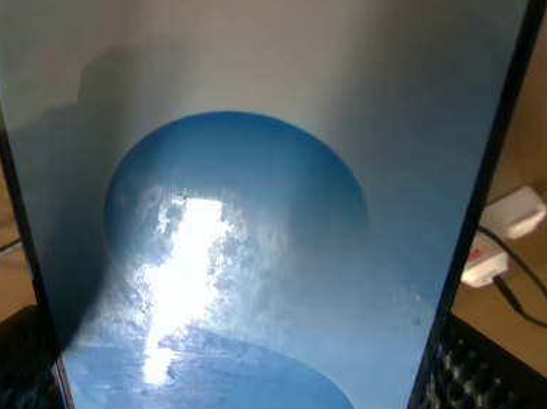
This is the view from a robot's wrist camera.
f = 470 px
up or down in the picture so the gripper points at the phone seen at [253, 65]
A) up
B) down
A
